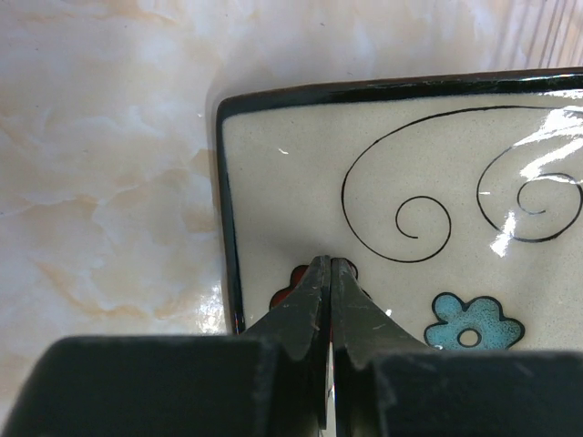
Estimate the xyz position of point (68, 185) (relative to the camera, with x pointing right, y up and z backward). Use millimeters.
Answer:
(-65, 10, -122)

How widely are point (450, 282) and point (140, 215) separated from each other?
0.357 ft

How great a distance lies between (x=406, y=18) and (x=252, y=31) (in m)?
0.080

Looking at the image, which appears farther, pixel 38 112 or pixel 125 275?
pixel 125 275

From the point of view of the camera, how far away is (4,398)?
0.408ft

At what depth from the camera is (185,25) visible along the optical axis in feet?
0.423

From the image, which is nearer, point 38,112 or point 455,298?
point 38,112

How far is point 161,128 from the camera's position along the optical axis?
0.432ft

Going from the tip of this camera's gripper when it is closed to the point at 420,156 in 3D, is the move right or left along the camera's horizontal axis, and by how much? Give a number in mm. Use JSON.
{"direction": "right", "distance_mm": 28}

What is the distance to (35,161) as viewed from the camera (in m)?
0.116

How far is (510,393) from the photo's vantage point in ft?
0.096

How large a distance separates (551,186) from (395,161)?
0.051m

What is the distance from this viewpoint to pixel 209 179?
0.470 feet

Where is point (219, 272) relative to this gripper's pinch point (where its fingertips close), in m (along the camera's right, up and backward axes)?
(-0.041, -0.001, -0.004)

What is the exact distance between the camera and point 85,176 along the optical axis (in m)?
0.123

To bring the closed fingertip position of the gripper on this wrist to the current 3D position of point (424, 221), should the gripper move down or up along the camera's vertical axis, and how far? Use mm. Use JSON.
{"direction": "up", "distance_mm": 18}

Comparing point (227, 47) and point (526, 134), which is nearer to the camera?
point (526, 134)

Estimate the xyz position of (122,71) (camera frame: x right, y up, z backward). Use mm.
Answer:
(-50, 44, -123)

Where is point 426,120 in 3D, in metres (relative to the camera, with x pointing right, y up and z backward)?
(0.043, 0.031, -0.121)

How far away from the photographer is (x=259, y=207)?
0.463 feet

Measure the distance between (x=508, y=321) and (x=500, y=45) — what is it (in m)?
0.166

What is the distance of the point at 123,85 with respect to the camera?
0.405 feet

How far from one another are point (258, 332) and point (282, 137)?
7.3cm

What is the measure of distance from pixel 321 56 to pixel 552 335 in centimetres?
13.7

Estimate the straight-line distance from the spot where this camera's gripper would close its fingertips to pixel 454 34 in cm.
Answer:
14.1
